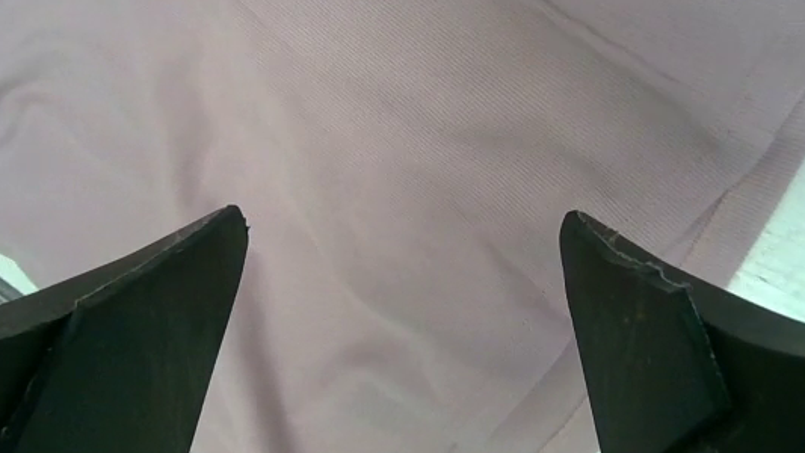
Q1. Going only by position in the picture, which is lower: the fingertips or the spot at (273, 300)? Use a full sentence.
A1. In the picture, the spot at (273, 300) appears lower than the fingertips.

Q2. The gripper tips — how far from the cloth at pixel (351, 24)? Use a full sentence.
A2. The Euclidean distance from the gripper fingertips to the cloth at pixel (351, 24) is 12.7 centimetres.

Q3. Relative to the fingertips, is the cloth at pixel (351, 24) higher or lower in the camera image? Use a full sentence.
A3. The cloth at pixel (351, 24) is higher in the camera image.

